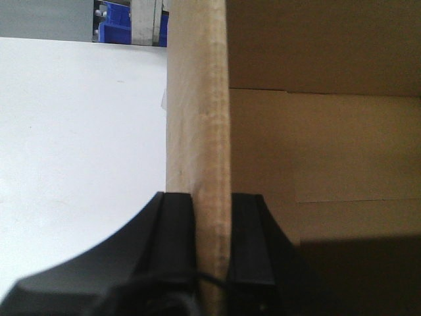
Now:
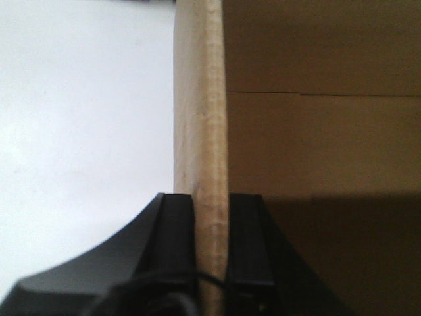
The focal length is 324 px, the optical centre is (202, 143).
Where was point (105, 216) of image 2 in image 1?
[87, 242]
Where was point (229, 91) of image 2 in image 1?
hidden
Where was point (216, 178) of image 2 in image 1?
moved
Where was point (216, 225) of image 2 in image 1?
moved
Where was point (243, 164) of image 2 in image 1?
hidden
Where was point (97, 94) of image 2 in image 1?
[80, 128]
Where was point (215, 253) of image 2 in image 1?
moved
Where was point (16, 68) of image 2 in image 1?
[3, 105]
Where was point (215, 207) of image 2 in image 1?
moved
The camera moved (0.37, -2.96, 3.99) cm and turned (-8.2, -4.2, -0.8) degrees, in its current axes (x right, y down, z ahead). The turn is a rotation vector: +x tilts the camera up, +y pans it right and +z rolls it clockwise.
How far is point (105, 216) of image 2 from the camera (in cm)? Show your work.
Same point in image 1: (87, 242)
Lens distortion: small
Corrected for the turn = (87, 242) rotated by (8.2, 4.2, 0.8) degrees = (115, 190)
Parallax in y = 190 - 216 = -26 px
Pixels from centre = 190 - 143 = 47 px
Depth = (focal length · move down - pixels from centre · move ahead) / parallax = (324 · (-2.96) - 47 · 3.99) / (-26) = (-959.04 - 187.53) / (-26) = -1146.57 / (-26) = 44.1 cm
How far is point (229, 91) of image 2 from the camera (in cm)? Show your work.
Same point in image 1: hidden, so can't triangulate
Estimated depth ≈ 36.0 cm
